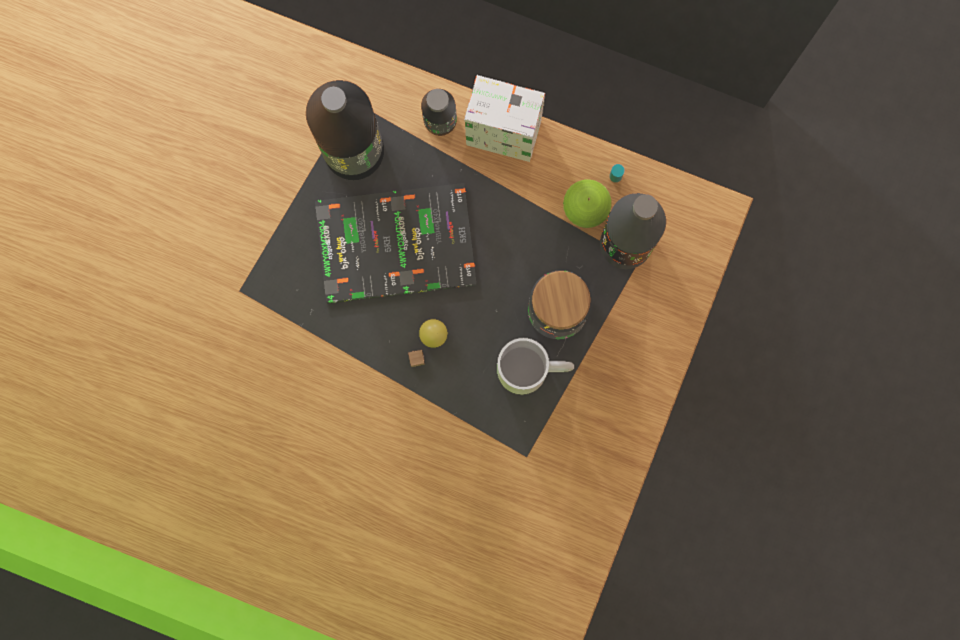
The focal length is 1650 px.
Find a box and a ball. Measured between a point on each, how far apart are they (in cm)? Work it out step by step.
Box: at (503, 118), depth ≈ 222.6 cm
Ball: at (433, 333), depth ≈ 231.8 cm
Difference in the image plane ≈ 30.7 cm
Depth difference = 231.8 - 222.6 = 9.2 cm
Distance = sqrt(difference in the image plane^2 + depth difference^2) = sqrt(30.7^2 + 9.2^2) = 32.0 cm
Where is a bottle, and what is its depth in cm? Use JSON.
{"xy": [439, 112], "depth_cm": 228.8}
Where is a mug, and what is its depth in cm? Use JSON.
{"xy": [526, 366], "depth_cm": 234.8}
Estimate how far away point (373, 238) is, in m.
2.361
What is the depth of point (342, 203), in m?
2.367
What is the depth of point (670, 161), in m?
3.025
